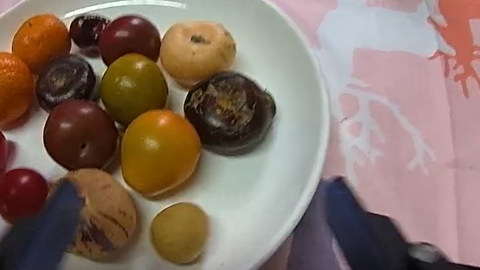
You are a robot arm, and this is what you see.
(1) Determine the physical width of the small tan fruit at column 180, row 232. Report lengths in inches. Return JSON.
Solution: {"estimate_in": 1.1}
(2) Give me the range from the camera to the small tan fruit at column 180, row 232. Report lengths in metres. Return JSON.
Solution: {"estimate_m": 0.145}
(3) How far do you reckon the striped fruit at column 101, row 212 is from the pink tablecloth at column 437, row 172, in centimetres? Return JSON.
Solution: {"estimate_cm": 18.4}
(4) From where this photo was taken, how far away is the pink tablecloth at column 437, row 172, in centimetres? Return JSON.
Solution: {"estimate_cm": 17.0}
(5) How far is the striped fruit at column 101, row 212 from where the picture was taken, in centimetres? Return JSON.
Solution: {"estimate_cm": 13.7}
